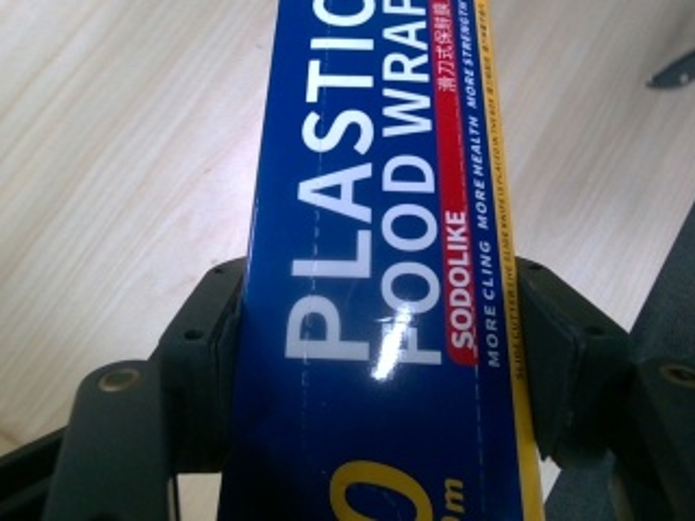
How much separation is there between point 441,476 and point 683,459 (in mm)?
34

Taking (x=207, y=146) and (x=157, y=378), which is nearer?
(x=157, y=378)

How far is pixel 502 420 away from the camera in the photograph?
0.265 ft

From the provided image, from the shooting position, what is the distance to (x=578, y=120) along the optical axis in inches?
11.76

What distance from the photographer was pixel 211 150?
0.859ft

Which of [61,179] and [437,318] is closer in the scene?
[437,318]

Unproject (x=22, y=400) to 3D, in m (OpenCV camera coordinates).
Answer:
(-0.168, 0.072, 0.235)

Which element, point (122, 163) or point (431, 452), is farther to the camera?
point (122, 163)

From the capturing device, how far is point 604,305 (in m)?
0.290

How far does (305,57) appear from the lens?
121 millimetres

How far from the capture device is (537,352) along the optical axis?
83 millimetres

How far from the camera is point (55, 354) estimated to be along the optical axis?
24.0 cm

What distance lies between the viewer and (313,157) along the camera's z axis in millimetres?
103

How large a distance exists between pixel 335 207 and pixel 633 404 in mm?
60

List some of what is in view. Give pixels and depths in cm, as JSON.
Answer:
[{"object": "box", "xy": [378, 218], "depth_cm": 9.5}]

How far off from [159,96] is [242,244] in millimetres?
95

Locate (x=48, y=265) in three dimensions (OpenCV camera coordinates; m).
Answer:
(-0.159, 0.003, 0.243)

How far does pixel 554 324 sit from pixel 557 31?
11.43 inches
